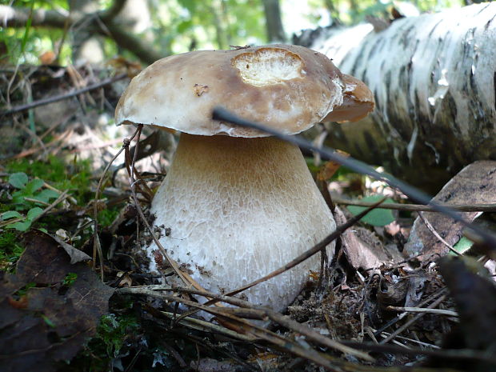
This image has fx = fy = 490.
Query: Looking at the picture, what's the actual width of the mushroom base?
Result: 9.2 cm
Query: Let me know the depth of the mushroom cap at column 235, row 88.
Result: 22.9 cm
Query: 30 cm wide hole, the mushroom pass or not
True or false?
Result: true
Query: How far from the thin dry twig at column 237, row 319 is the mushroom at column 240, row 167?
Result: 8.6 cm
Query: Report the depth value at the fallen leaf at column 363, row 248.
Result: 29.1 cm
